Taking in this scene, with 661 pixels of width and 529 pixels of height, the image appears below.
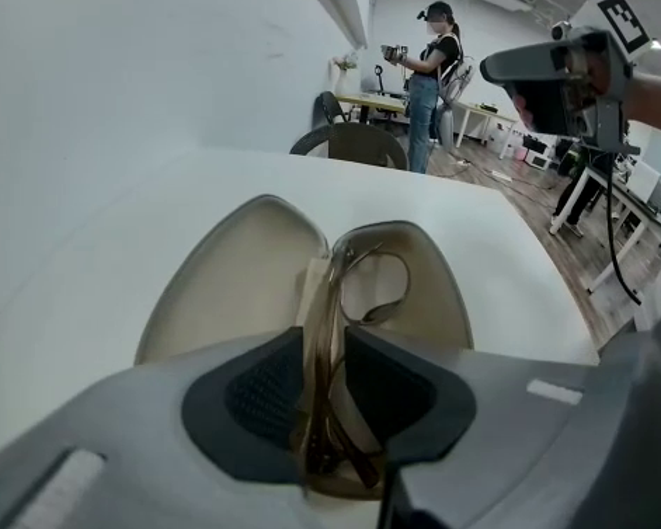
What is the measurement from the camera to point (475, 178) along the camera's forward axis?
6.598 feet

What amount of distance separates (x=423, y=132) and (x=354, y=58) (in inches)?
31.19

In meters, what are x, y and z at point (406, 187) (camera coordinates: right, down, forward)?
(0.115, -0.112, 0.291)

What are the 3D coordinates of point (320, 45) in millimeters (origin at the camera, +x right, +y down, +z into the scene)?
(-50, -1303, 858)

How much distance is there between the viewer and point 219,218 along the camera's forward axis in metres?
0.217

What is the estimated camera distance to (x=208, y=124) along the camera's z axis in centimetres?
36.4

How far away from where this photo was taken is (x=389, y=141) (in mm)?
873

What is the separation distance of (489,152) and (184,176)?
4205mm

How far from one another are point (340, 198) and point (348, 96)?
1635 millimetres

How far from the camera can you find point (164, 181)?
0.863ft

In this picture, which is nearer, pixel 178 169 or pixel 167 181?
pixel 167 181

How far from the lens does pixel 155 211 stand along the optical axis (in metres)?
0.215

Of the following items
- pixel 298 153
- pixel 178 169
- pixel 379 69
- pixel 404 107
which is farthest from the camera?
pixel 379 69

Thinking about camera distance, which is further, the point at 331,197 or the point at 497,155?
the point at 497,155

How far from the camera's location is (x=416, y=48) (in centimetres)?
255.7

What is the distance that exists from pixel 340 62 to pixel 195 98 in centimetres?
144.0

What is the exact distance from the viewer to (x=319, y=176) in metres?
0.296
